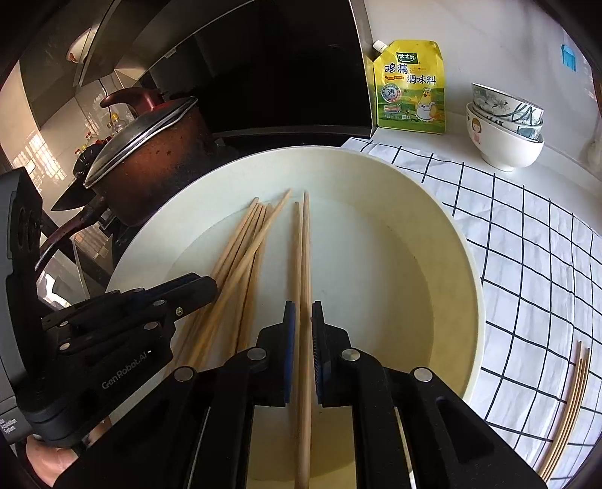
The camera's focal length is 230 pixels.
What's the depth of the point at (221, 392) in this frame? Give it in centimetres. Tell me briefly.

The point at (221, 392) sits 5.7 centimetres from the camera.

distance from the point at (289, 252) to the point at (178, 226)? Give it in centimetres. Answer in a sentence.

The estimated distance from the point at (178, 226) to the point at (289, 252) is 13.1 centimetres.

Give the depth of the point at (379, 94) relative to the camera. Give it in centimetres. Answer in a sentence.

From the lens, the point at (379, 94) is about 31.5 centimetres away.

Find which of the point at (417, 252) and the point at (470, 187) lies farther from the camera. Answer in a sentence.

Depth comparison of the point at (417, 252) and the point at (470, 187): the farther is the point at (470, 187).

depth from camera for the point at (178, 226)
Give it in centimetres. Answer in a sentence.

The point at (178, 226) has a depth from the camera of 22.8 centimetres.

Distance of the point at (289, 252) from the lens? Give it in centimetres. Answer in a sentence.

From the look of it, the point at (289, 252) is 20.2 centimetres from the camera.

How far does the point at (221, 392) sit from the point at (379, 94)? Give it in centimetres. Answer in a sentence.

The distance of the point at (379, 94) from the point at (221, 392) is about 44.3 centimetres.

